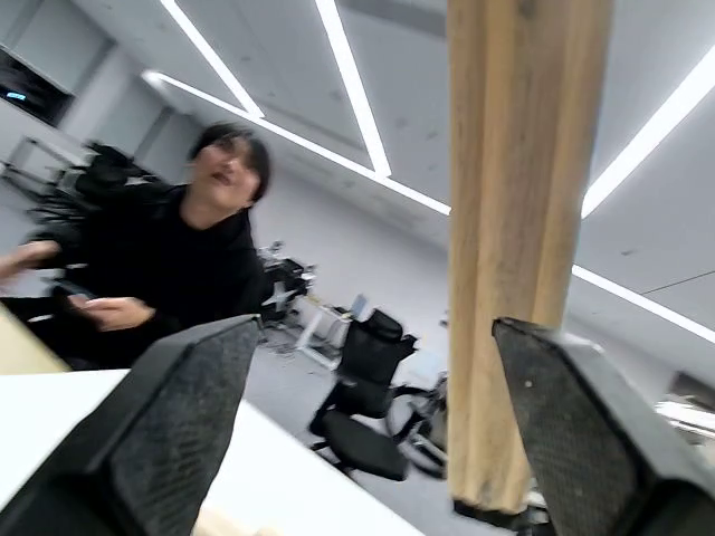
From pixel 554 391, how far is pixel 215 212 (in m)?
0.967

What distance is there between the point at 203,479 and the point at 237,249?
958mm

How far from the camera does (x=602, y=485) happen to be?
0.175ft

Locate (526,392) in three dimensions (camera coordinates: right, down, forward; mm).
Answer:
(37, 23, 78)

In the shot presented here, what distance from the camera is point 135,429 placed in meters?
0.050

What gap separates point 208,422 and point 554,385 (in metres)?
0.070

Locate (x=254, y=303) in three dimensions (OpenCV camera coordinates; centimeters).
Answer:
(-33.7, 2.9, 100.2)

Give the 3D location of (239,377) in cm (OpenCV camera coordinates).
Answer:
(-3.2, 2.1, 8.6)

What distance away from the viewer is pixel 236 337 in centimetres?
8.2

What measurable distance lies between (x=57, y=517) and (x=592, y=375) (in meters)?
0.083

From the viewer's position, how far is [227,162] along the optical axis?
0.843 meters

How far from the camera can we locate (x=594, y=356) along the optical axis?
0.065 metres

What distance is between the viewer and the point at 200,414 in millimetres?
67

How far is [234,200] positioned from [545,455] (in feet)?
3.077

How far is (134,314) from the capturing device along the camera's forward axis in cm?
82.0

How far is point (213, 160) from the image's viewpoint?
33.36 inches

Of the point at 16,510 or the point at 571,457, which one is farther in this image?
the point at 571,457

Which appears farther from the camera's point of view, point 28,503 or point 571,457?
point 571,457

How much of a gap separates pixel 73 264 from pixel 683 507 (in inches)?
47.74

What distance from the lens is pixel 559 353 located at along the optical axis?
0.218 ft
